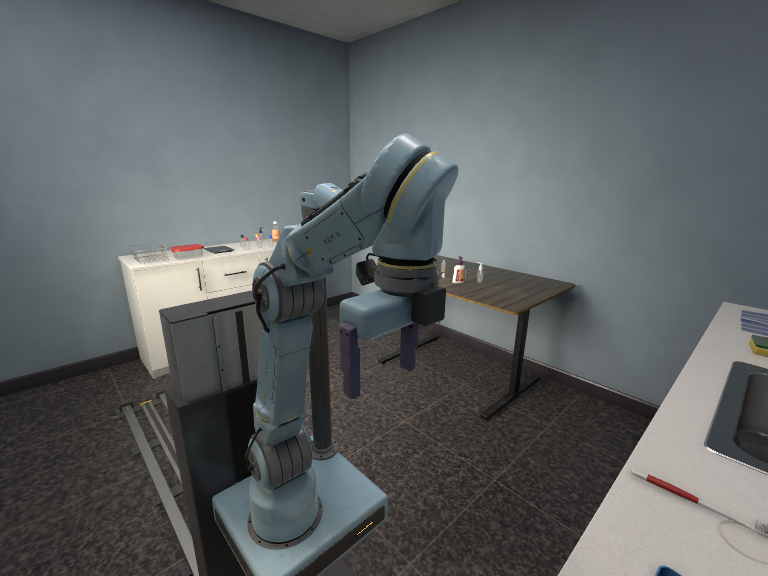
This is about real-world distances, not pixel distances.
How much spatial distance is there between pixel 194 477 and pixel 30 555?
4.013 feet

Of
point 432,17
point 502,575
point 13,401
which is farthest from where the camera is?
point 432,17

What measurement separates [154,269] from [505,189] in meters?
2.484

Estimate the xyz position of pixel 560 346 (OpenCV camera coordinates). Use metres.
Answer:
(1.240, 0.411, 2.610)

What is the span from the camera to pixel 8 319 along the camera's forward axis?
2363 mm

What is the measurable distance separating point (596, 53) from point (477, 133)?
843 mm

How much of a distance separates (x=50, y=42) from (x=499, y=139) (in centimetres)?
287.2

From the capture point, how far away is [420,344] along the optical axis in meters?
3.138

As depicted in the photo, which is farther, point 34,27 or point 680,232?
point 34,27

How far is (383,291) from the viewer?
39.1 cm

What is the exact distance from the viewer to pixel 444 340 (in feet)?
10.849

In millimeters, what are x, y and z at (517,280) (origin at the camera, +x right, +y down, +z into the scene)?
(883, -50, 2457)

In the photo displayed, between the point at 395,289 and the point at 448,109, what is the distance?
115.21 inches

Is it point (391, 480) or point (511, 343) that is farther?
point (511, 343)

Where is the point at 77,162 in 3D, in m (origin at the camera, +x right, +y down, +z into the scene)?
(-1.996, -0.817, 2.419)

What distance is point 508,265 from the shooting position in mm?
2781

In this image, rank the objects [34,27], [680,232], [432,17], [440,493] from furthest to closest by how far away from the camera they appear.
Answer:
[432,17] → [34,27] → [680,232] → [440,493]

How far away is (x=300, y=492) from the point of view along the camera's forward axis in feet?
2.627

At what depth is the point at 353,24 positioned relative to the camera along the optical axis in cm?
310.5

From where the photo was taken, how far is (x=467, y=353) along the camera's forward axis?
3073mm

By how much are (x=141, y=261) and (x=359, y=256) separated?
207.2cm

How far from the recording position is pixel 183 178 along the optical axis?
2.857 meters
